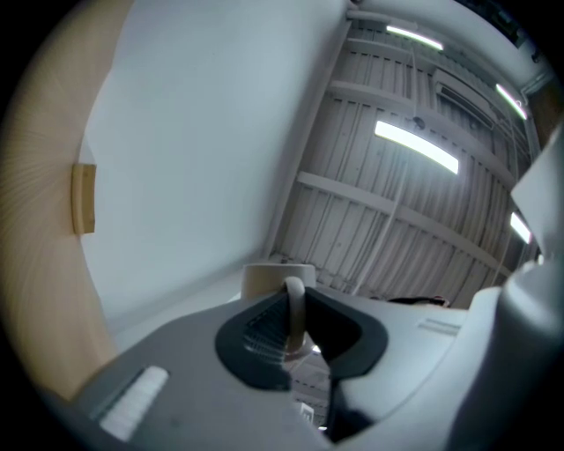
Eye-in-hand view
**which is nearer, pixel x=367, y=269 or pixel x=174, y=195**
pixel x=174, y=195

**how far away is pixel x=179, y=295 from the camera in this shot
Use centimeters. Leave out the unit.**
74.3

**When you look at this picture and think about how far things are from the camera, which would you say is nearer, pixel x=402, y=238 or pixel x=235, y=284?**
pixel x=235, y=284

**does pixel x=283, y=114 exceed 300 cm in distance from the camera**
No

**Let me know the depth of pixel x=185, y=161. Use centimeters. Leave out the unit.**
57.7

